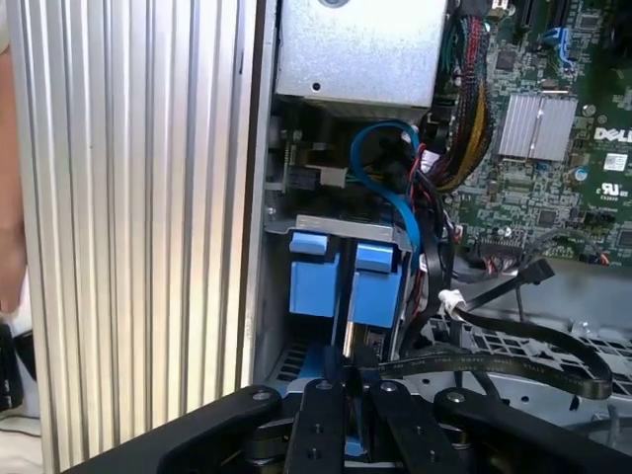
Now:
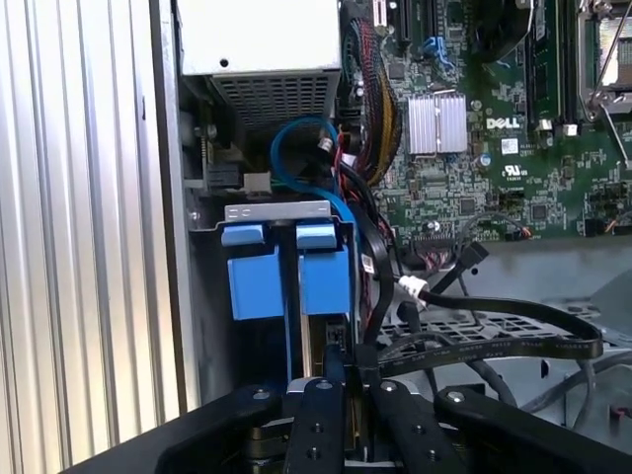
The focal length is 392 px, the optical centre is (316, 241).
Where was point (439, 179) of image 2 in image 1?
[524, 185]
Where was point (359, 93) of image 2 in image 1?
[458, 83]
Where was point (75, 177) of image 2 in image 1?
[174, 122]
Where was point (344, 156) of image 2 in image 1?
[424, 157]
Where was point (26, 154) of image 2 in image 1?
[135, 95]
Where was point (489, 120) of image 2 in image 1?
[599, 130]
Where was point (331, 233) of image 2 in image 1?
[388, 259]
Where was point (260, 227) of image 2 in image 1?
[325, 239]
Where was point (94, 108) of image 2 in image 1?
[197, 57]
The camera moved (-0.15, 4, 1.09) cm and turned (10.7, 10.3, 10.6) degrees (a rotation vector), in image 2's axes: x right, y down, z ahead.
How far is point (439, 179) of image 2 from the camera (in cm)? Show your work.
In image 1: (524, 185)
Lens distortion: small
Without the rotation = (524, 185) rotated by (-10.7, -10.3, -10.6) degrees = (433, 232)
Shift in y = 232 − 179 = 53 px
Pixels from centre = 232 − 241 = -9 px
Depth = (focal length × move down − pixels from centre × move ahead) / shift = (392 × 4 − (-9) × 1.09) / 53 = (1568 − (-9.81)) / 53 = 1577.81 / 53 = 29.8 cm
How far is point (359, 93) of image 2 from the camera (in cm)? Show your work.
In image 1: (458, 83)
Lens distortion: small
Without the rotation = (458, 83) rotated by (-10.7, -10.3, -10.6) degrees = (355, 153)
Shift in y = 153 − 93 = 60 px
Pixels from centre = 153 − 241 = -88 px
Depth = (focal length × move down − pixels from centre × move ahead) / shift = (392 × 4 − (-88) × 1.09) / 60 = (1568 − (-95.92)) / 60 = 1663.92 / 60 = 27.7 cm
